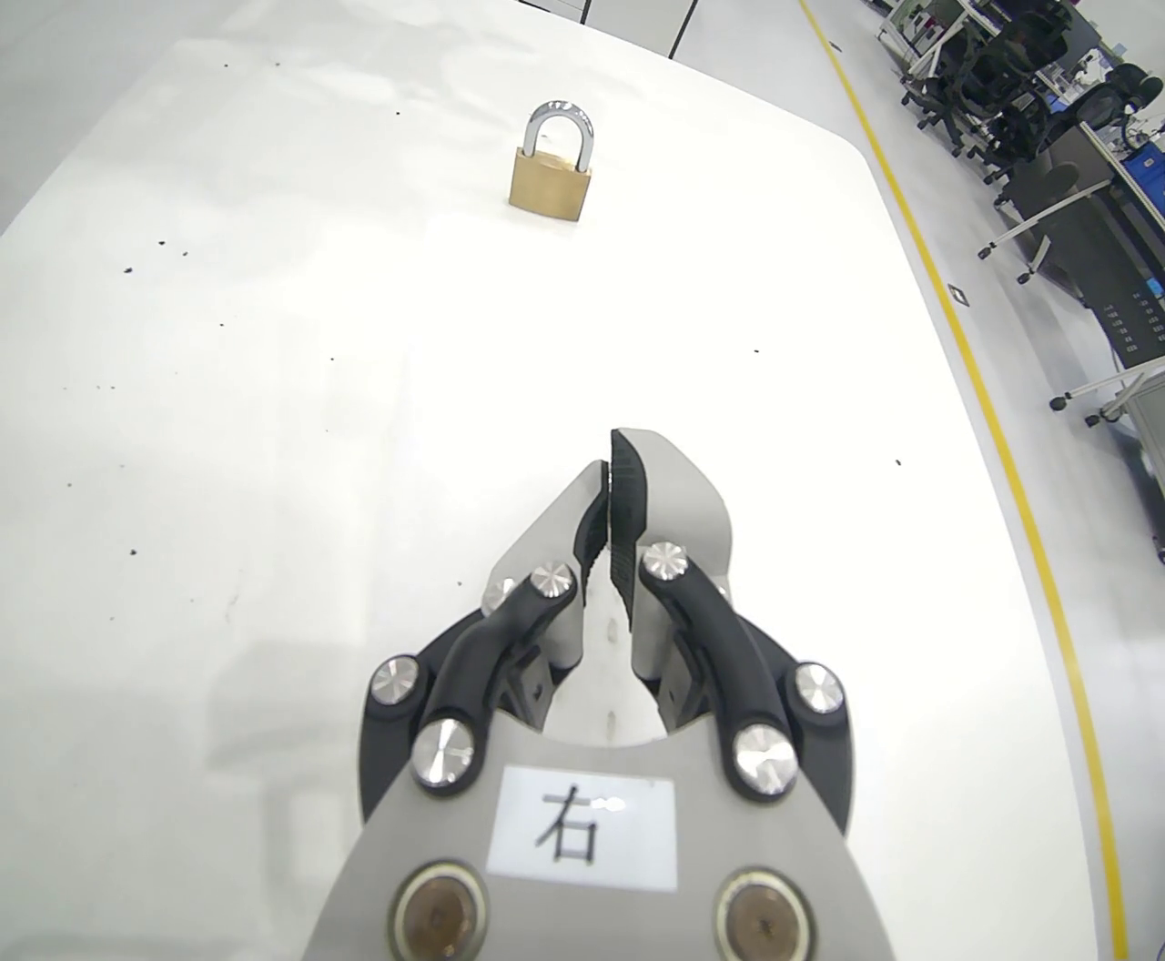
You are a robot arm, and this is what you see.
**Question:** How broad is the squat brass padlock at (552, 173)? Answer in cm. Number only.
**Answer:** 4.4

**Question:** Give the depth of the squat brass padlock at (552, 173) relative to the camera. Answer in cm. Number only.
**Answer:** 25.1

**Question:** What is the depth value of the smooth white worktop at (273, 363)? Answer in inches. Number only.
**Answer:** 7.3

